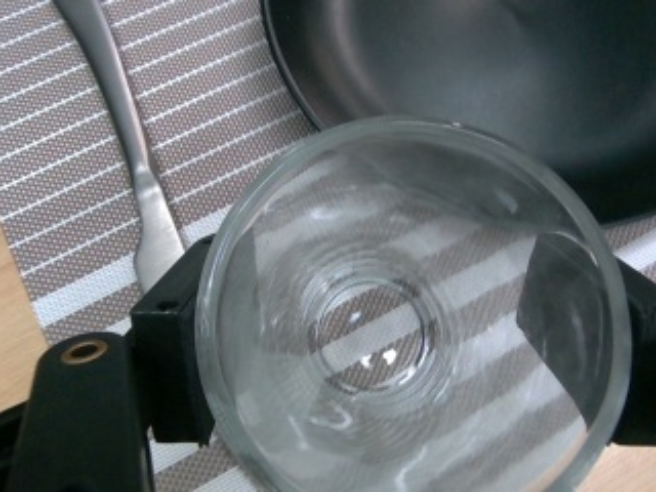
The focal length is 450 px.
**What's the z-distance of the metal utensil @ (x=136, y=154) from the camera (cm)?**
Its depth is about 18.6 centimetres.

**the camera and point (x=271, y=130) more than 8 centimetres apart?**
Yes

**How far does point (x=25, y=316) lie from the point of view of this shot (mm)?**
Maybe 177 millimetres.

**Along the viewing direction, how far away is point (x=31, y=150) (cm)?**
Point (x=31, y=150) sits about 19.2 centimetres away.

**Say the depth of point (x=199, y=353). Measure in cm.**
7.1 centimetres or so.

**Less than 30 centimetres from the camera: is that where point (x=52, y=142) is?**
Yes

